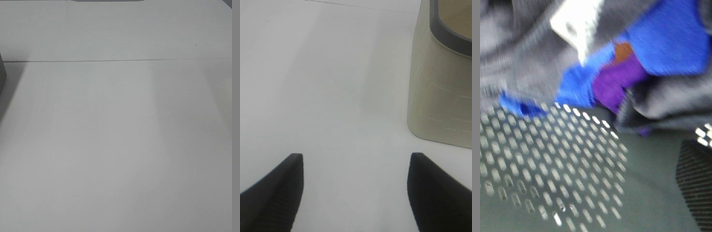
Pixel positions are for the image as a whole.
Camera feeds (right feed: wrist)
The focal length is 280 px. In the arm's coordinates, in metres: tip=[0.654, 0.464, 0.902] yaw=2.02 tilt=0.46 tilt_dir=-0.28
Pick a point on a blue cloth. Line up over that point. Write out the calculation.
Blue cloth: pixel (671, 32)
Where the gripper would land: (610, 51)
Gap right in the picture ≈ 0.036 m
Gap up in the picture ≈ 0.018 m
Picture right, in the arm's axes = (cos(yaw), sin(yaw)) = (cos(2.02), sin(2.02)) = (-0.434, 0.901)
Picture up, in the arm's axes = (-sin(yaw), cos(yaw)) = (-0.901, -0.434)
Move = gap right × picture right + gap up × picture up = 0.036 × (-0.434, 0.901) + 0.018 × (-0.901, -0.434) = (-0.032, 0.025) m
Goal = tip + move = (0.654, 0.464) + (-0.032, 0.025) = (0.622, 0.489) m
Distance to move = √((-0.032)² + 0.025²) = 0.041 m
Lined up before moving (within 0.02 m)? 0.041 ≥ 0.02, so no
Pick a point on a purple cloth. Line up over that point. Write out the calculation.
Purple cloth: pixel (617, 80)
Where the gripper would land: (610, 51)
Gap right in the picture ≈ 0.006 m
Gap up in the picture ≈ -0.054 m
Picture right, in the arm's axes = (cos(yaw), sin(yaw)) = (cos(2.02), sin(2.02)) = (-0.434, 0.901)
Picture up, in the arm's axes = (-sin(yaw), cos(yaw)) = (-0.901, -0.434)
Move = gap right × picture right + gap up × picture up = 0.006 × (-0.434, 0.901) + (-0.054) × (-0.901, -0.434) = (0.046, 0.029) m
Goal = tip + move = (0.654, 0.464) + (0.046, 0.029) = (0.700, 0.493) m
Distance to move = √(0.046² + 0.029²) = 0.054 m
Lined up before moving (within 0.02 m)? 0.054 ≥ 0.02, so no
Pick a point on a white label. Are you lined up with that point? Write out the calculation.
White label: pixel (578, 12)
Where the gripper would land: (610, 51)
Gap right in the picture ≈ -0.008 m
Gap up in the picture ≈ 0.053 m
Picture right, in the arm's axes = (cos(yaw), sin(yaw)) = (cos(2.02), sin(2.02)) = (-0.434, 0.901)
Picture up, in the arm's axes = (-sin(yaw), cos(yaw)) = (-0.901, -0.434)
Move = gap right × picture right + gap up × picture up = -0.008 × (-0.434, 0.901) + 0.053 × (-0.901, -0.434) = (-0.044, -0.030) m
Goal = tip + move = (0.654, 0.464) + (-0.044, -0.030) = (0.610, 0.434) m
Distance to move = √((-0.044)² + (-0.030)²) = 0.053 m
Lined up (within 0.02 m)? 0.053 ≥ 0.02, so no
